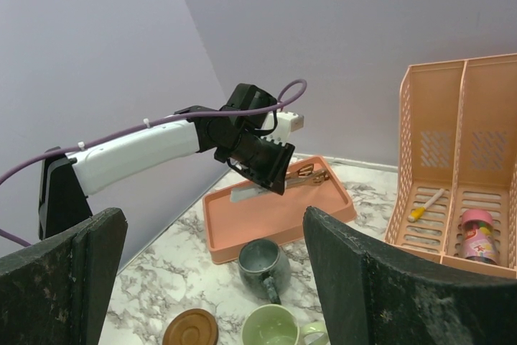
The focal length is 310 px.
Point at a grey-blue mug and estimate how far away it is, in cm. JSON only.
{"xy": [265, 271], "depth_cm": 53.7}
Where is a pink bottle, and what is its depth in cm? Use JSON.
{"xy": [478, 248], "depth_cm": 47.6}
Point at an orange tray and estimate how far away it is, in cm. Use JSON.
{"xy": [265, 215], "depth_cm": 75.6}
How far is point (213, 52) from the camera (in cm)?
91.9
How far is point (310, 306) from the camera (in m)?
0.549
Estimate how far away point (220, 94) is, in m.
1.002
